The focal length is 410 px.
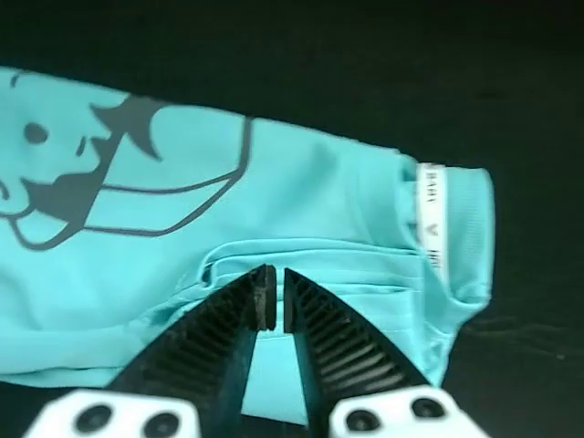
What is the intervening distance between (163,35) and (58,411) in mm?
162

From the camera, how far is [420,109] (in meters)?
0.192

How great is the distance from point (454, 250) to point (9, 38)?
0.218 meters

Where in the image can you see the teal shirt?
(301, 200)

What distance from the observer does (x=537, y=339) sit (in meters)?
0.207

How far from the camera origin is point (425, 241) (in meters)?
0.179

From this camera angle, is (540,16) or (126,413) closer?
(126,413)

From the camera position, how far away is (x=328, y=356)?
91mm

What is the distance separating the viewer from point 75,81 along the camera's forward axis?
18.4 centimetres

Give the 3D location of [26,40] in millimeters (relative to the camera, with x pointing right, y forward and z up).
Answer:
(-121, 181, 79)

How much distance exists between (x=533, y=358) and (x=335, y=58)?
176mm

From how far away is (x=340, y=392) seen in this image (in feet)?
0.269

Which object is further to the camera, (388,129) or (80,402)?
(388,129)

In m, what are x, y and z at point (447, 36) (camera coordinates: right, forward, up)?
(0.067, 0.189, 0.084)

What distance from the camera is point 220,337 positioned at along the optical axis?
9.6 cm

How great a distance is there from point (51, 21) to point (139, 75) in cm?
4.4

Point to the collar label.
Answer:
(430, 214)

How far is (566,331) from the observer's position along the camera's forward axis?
0.208m
